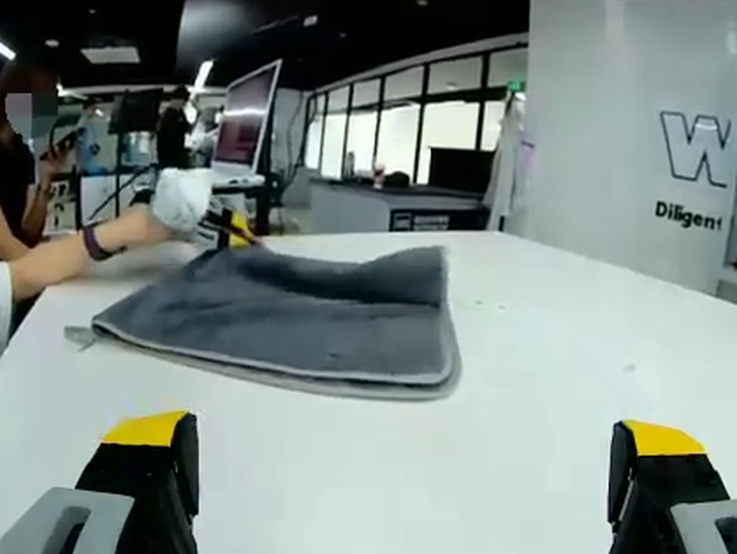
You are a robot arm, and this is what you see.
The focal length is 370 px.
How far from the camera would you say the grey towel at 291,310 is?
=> Close to 400 millimetres.
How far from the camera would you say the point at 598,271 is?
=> Close to 758 millimetres.
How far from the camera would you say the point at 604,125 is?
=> Close to 2105 millimetres.
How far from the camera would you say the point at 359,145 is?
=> Close to 5546 millimetres.
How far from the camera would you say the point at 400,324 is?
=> Close to 387 millimetres.
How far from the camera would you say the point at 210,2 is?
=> Close to 694 millimetres.
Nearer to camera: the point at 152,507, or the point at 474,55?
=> The point at 152,507, by the look of it.
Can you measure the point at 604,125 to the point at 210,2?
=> About 2552 millimetres apart.
